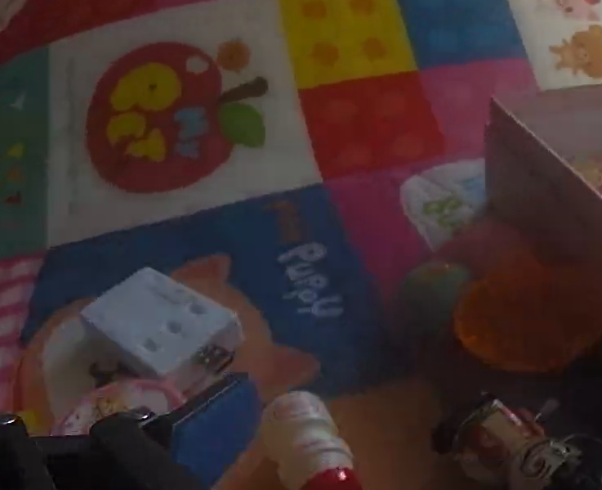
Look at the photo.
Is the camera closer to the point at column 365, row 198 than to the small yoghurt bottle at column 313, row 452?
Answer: no
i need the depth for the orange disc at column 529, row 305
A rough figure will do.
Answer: 233 millimetres
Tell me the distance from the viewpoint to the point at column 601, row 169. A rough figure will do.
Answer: 320 millimetres
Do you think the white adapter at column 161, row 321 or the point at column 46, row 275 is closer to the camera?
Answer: the white adapter at column 161, row 321
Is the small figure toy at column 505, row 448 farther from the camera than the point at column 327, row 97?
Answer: no
